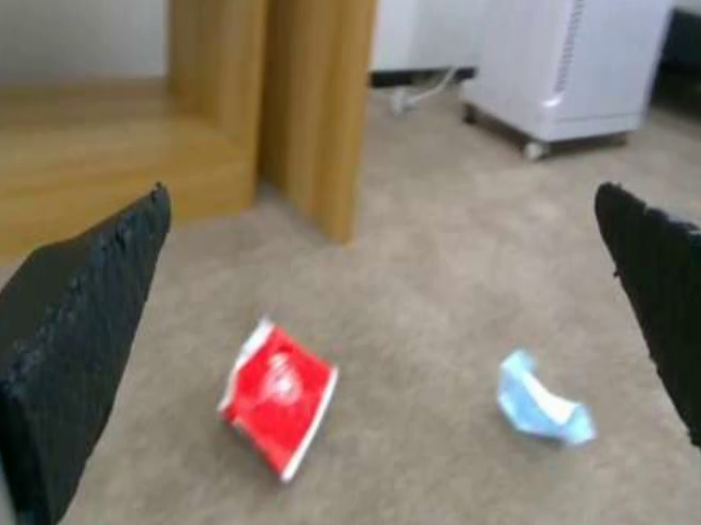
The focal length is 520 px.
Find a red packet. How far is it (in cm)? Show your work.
Pixel: (279, 388)
Opposite edges: (230, 376), (319, 423)
Apparent size = sqrt((319 - 230)**2 + (423 - 376)**2) = 101 px
Real size ~ 9.6 cm
Depth = focal length * real size / apparent size = 520 * 9.6 / 101 = 49.4 cm
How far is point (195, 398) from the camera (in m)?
0.56
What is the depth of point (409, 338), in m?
0.70
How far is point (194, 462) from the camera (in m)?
0.49
